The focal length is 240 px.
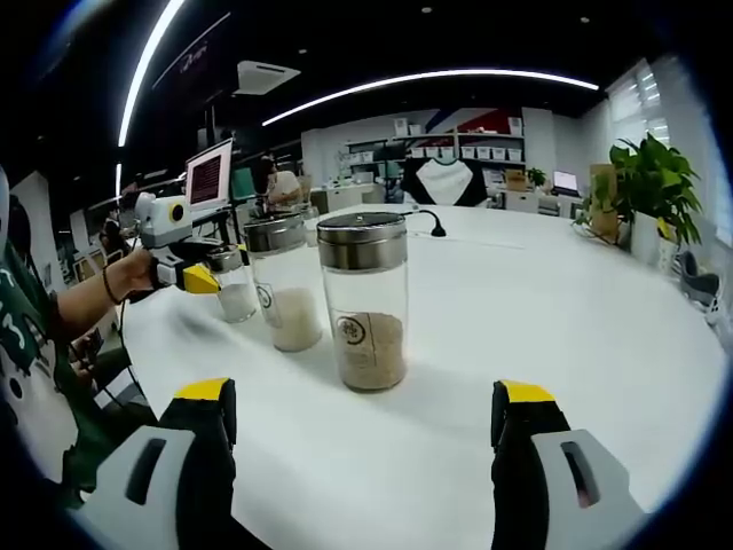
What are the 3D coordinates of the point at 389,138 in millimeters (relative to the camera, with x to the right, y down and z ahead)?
(572, -3085, 4820)

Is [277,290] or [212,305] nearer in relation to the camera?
[277,290]

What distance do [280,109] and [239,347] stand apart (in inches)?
206.46

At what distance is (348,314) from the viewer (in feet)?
0.464

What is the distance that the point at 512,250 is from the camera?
429 millimetres

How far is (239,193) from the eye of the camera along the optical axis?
1.654 metres

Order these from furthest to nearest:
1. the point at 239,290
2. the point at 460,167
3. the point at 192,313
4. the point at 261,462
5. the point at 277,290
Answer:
1. the point at 460,167
2. the point at 192,313
3. the point at 239,290
4. the point at 277,290
5. the point at 261,462

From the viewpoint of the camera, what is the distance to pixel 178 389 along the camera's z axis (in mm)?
157

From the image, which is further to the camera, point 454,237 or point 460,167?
point 460,167

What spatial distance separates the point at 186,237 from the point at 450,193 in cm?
123.0

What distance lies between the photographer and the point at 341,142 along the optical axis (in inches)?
210.91

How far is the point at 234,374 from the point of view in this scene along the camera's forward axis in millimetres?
185

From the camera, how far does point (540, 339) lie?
0.186 m

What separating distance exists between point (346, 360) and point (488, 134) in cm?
509.5

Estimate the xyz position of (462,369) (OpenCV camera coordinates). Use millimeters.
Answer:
(79, 77, 175)

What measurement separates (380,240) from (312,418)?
0.128 metres

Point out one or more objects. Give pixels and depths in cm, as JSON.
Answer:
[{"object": "taller jar", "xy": [367, 300], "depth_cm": 13.6}]

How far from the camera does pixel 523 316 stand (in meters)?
0.225
